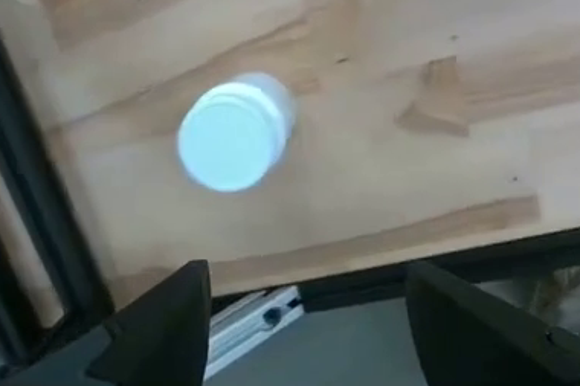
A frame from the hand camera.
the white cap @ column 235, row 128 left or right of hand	Left
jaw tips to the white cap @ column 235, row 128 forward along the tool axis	8cm
